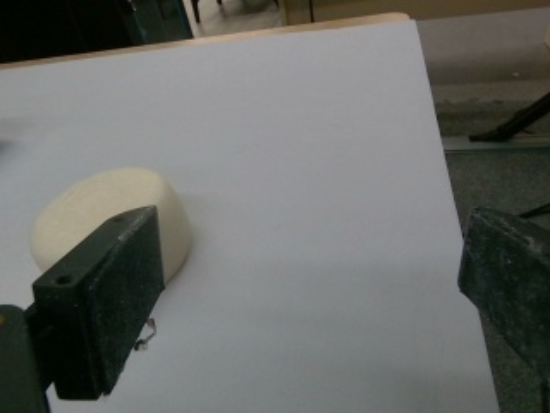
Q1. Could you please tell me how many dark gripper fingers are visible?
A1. Two gripper fingers

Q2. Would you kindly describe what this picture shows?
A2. A smooth, rounded cream-coloured object rests on a white tabletop, seen between the dark fingers of a gripper, with a grey floor beyond the table.

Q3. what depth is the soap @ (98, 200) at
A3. Around 6.6 in

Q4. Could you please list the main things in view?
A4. Rounded cream object, white-topped table, dark gripper fingers

